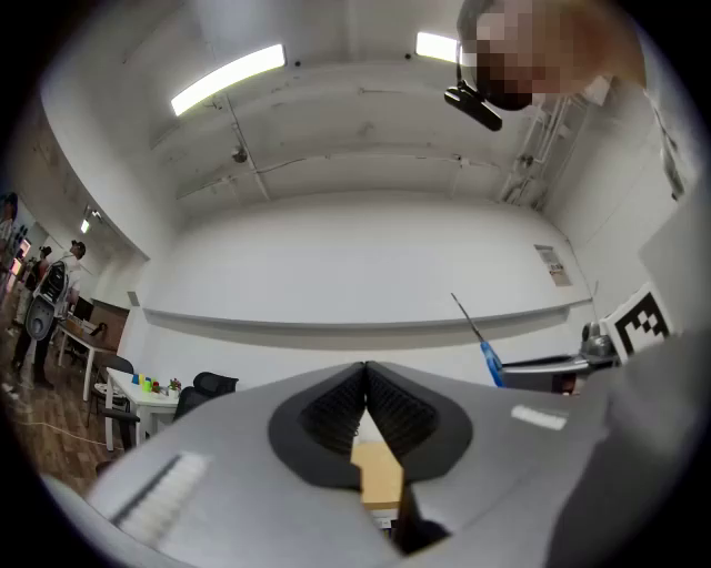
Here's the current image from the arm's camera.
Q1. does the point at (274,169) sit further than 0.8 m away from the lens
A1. Yes

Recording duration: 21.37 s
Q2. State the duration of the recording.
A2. 21.37 s

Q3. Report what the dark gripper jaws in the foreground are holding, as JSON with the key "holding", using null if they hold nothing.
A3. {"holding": null}

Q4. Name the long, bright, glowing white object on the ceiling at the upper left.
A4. a ceiling light

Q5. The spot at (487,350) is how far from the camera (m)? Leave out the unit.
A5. 0.16

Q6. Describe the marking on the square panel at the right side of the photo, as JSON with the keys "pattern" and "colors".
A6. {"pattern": "blocky square fiducial marker", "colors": ["black", "white"]}

